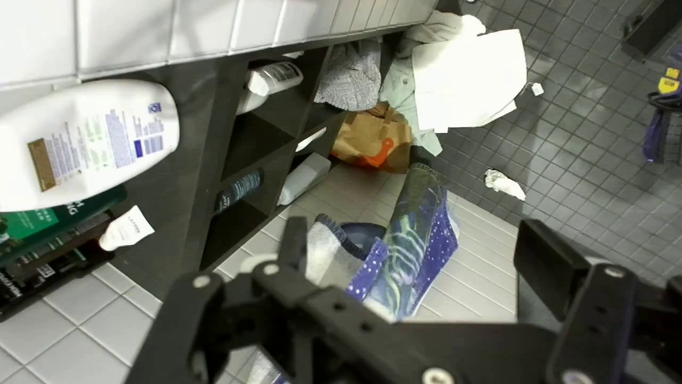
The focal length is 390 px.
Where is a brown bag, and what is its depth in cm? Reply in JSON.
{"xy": [373, 142], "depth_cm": 111.9}
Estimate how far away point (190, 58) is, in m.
0.328
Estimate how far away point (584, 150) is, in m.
1.188
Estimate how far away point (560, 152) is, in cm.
121.7
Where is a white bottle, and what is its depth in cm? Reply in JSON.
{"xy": [309, 172], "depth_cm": 100.0}
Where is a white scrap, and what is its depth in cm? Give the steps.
Position in the image: (498, 182)
Endpoints: (485, 175), (525, 195)
Apparent span = sqrt((525 - 485)**2 + (195 - 175)**2) = 45 px
Physical span ~ 14.7 cm
Distance = focal length * physical span / apparent span = 390 * 14.7 / 45 = 127.4 cm
